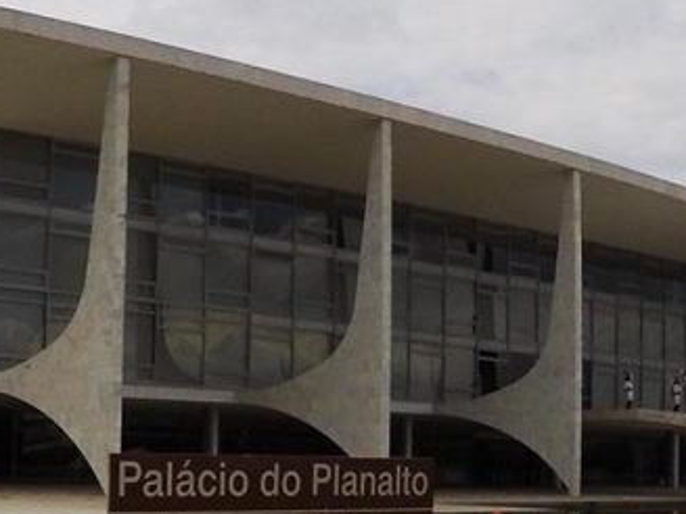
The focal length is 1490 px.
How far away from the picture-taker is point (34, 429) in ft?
157

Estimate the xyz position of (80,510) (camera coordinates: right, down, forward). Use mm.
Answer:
(-5452, 5275, 30654)

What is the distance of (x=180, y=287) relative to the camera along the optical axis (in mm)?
45602

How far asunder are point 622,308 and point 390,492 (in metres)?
55.6

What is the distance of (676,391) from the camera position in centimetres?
6686

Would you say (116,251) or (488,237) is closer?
(116,251)

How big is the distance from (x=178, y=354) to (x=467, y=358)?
14419 mm

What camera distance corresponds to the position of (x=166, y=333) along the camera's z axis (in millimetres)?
44881

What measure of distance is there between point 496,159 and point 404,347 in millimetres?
8308

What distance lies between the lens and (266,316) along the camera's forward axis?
47.9m

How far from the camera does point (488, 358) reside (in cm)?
5701

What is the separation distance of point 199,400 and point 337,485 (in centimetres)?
3489

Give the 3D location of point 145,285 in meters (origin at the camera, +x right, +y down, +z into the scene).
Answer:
(-5.97, 0.85, 44.66)

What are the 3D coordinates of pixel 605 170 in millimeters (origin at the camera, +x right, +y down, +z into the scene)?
(8770, -2912, 50945)

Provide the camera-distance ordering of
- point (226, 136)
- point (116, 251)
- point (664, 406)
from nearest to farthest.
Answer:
point (116, 251), point (226, 136), point (664, 406)

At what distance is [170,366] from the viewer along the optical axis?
45.0m

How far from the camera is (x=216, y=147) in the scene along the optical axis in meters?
45.3

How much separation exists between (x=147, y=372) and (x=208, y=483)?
35792mm

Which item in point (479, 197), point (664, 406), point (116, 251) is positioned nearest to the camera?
point (116, 251)

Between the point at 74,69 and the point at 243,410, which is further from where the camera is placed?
the point at 243,410

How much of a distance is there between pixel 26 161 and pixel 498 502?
16852mm

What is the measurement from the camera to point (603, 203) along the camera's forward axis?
55281 millimetres

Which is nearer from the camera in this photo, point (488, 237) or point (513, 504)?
point (513, 504)
